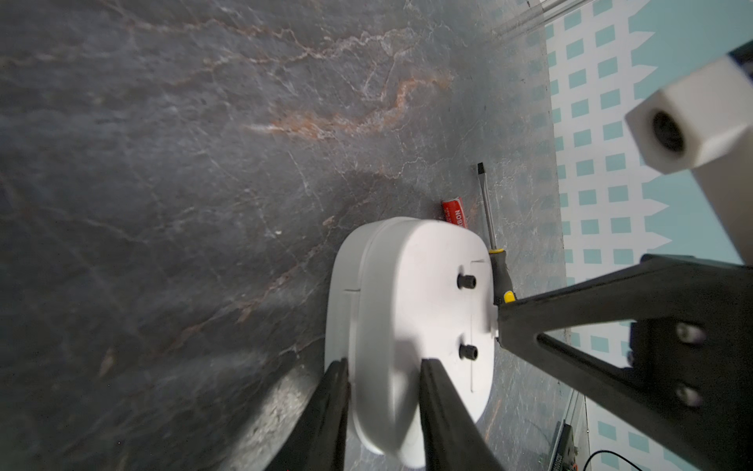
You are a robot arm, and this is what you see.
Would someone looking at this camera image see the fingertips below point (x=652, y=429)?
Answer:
No.
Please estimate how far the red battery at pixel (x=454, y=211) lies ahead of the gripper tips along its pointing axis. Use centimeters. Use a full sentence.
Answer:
In the gripper's forward direction, the gap from the tips to the red battery at pixel (x=454, y=211) measures 10.7 cm.
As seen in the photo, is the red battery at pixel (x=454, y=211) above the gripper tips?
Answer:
Yes.
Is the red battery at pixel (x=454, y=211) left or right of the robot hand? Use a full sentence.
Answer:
From the hand's current position, the red battery at pixel (x=454, y=211) is to the right.
